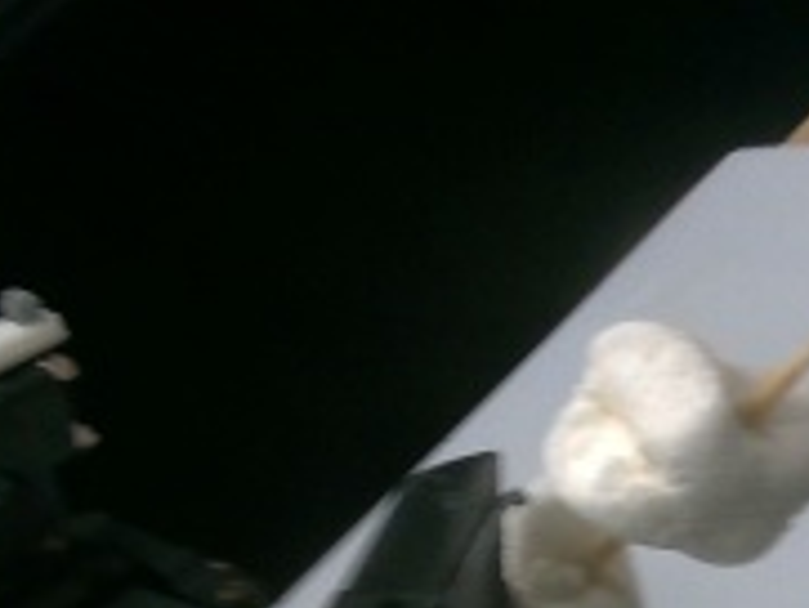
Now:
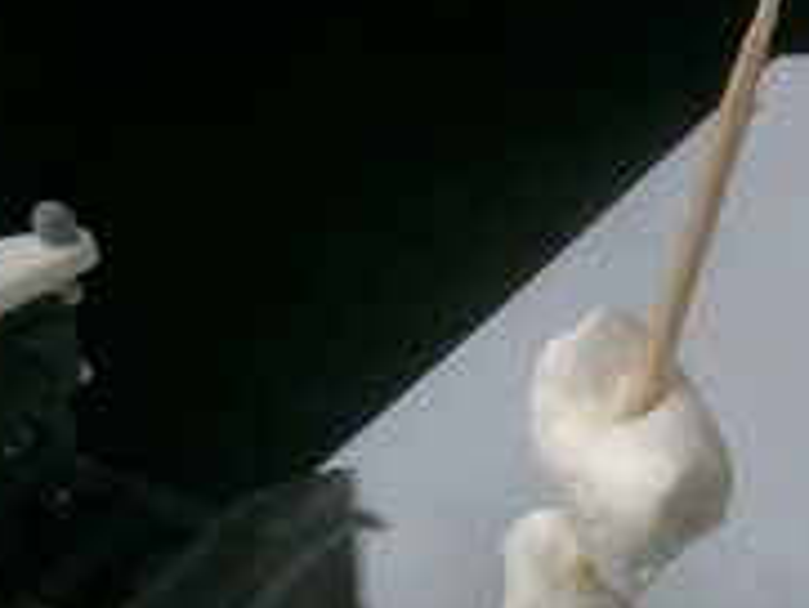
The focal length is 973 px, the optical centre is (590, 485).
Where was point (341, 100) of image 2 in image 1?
[348, 212]
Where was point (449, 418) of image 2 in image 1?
hidden
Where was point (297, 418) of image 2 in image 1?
[319, 508]
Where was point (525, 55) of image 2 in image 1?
[515, 160]
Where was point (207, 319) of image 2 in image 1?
[232, 421]
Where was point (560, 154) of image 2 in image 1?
[554, 246]
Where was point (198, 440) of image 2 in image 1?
[227, 535]
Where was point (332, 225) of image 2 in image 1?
[345, 326]
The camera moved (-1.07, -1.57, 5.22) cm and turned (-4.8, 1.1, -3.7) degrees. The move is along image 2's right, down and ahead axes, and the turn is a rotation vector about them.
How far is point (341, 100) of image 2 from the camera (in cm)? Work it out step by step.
Match in image 1: (348, 212)
Lens distortion: small
With the camera's turn undone = (348, 212) rotated by (4.8, -1.1, 3.7) degrees = (342, 104)
Shift in y = 104 - 100 = 4 px, too small to triangulate
Estimated depth: about 103.4 cm
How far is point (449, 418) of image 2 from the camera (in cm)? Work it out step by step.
Match in image 1: hidden, so can't triangulate
Estimated depth: about 44.8 cm
